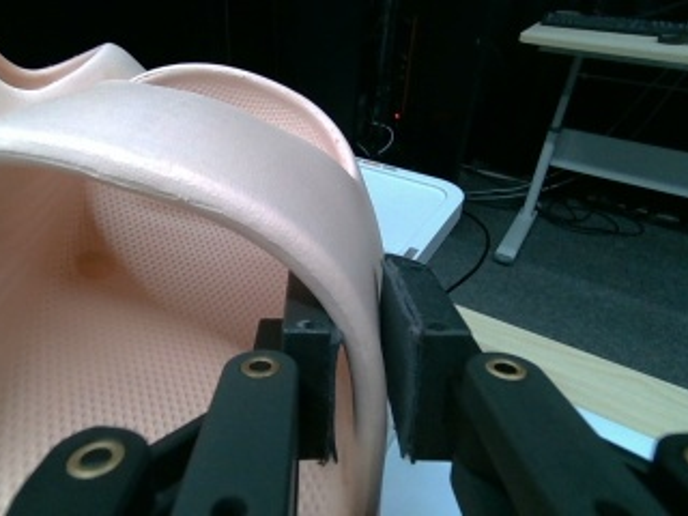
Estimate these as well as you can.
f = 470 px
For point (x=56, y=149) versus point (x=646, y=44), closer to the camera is point (x=56, y=149).
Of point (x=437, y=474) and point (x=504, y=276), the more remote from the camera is point (x=504, y=276).
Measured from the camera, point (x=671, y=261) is 1797 mm away.
